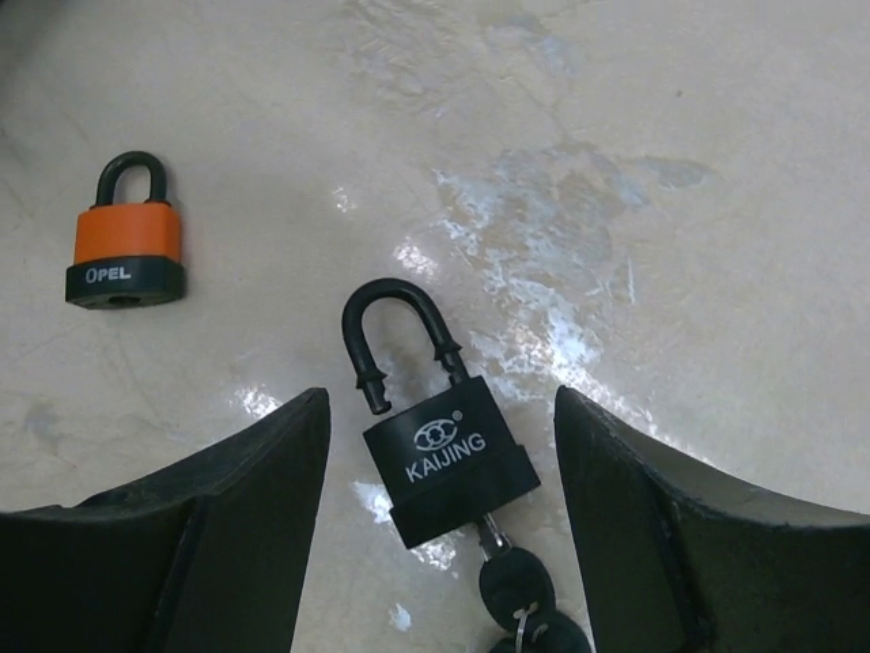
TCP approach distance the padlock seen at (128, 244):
9.0 cm
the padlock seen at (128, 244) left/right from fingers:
13.3 cm to the left
